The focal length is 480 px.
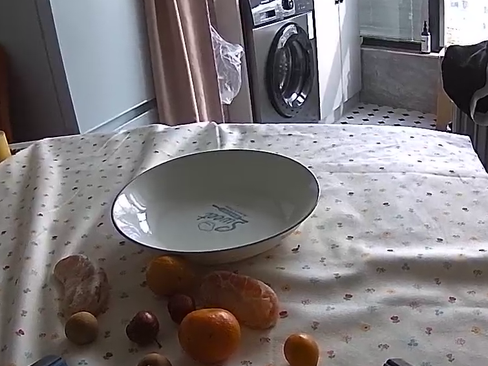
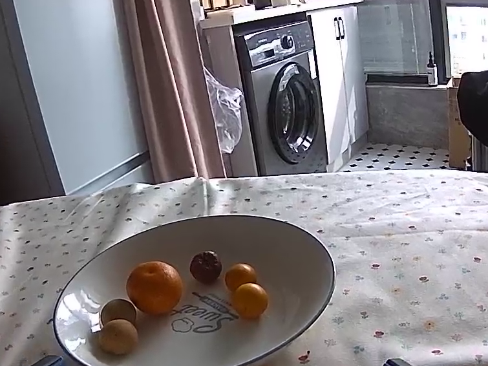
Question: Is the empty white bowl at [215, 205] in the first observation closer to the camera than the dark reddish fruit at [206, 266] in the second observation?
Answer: No.

